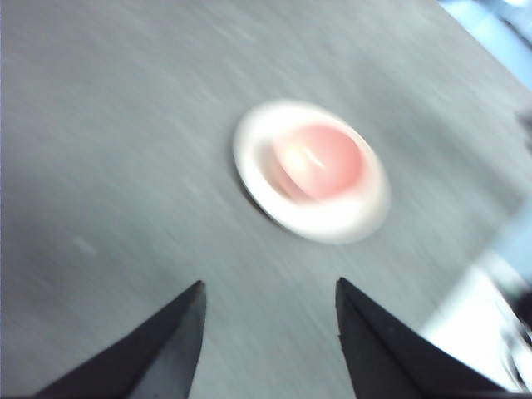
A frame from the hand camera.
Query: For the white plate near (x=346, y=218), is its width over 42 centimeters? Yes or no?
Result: No
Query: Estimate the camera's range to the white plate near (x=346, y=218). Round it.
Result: 19 inches
